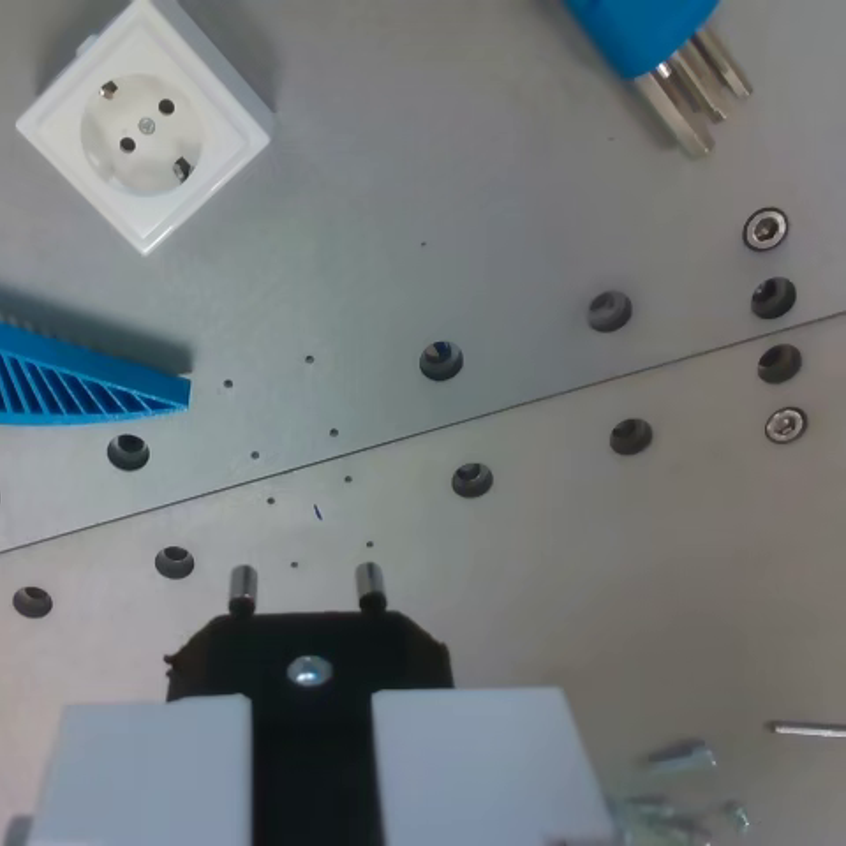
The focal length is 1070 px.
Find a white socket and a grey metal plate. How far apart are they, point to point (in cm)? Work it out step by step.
White socket: pixel (150, 118), depth ≈ 36.6 cm
Grey metal plate: pixel (460, 177), depth ≈ 41.3 cm
Difference in the image plane ≈ 11.4 cm
Depth difference = 41.3 - 36.6 = 4.7 cm
Total distance = √(difference in the image plane² + depth difference²) = √(11.4² + 4.7²) = 12.3 cm
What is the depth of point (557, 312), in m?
0.44
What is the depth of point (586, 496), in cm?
48.1
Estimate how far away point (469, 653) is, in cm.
51.9
